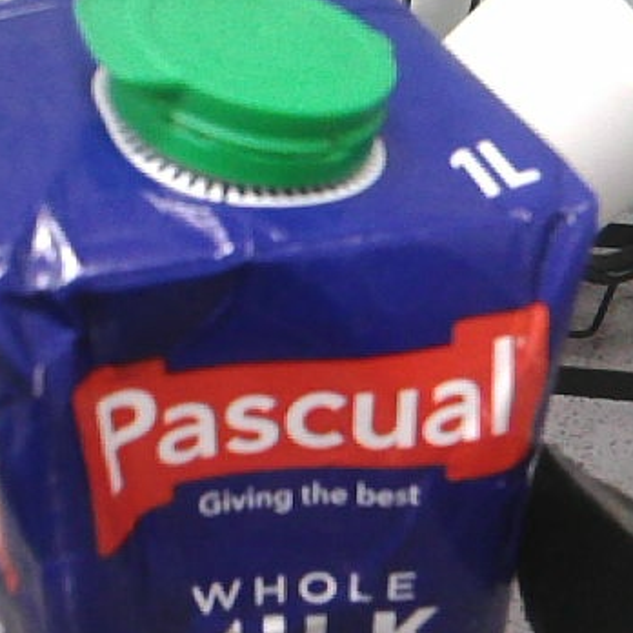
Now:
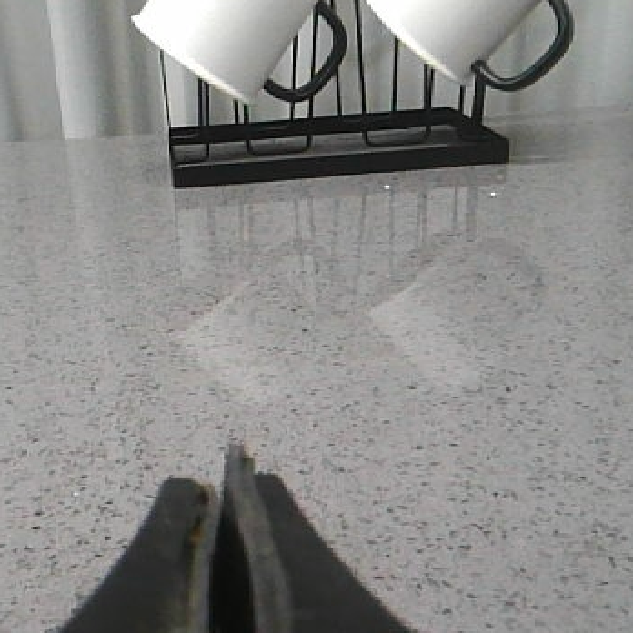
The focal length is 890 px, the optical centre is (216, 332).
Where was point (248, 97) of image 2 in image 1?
hidden
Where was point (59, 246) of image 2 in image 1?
hidden
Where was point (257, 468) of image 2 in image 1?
out of view
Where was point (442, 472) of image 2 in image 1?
out of view
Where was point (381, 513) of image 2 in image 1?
out of view
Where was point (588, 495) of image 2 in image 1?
out of view
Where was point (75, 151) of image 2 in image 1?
hidden
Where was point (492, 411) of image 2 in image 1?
out of view
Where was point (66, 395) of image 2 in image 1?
out of view
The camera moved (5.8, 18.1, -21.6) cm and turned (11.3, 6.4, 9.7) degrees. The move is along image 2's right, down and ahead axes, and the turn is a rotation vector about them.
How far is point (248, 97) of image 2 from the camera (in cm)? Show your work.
Match in image 1: hidden, so can't triangulate
Depth by eye ≈ 55.4 cm
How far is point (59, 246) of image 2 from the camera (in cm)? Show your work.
Match in image 1: hidden, so can't triangulate
Depth by eye ≈ 49.7 cm
